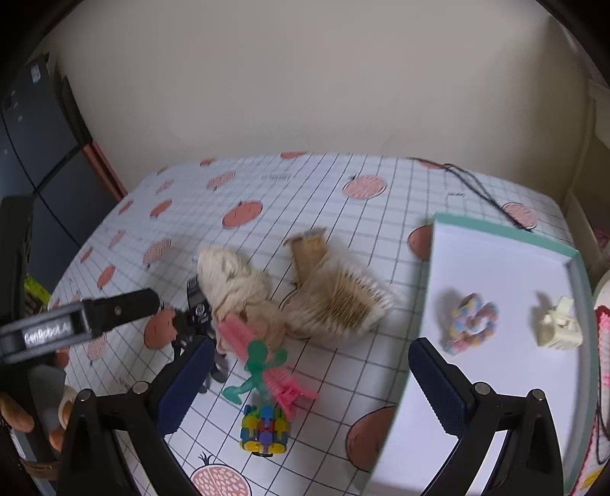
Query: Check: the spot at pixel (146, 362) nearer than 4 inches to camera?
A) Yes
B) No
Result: B
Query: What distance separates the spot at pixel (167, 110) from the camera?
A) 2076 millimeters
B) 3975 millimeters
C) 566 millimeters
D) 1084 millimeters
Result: C
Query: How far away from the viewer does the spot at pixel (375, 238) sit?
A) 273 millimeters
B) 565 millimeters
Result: A
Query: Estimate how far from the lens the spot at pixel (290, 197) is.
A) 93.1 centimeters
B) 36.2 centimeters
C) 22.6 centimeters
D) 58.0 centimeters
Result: B
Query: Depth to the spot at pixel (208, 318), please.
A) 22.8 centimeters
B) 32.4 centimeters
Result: A
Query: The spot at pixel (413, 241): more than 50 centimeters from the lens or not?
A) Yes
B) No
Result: B
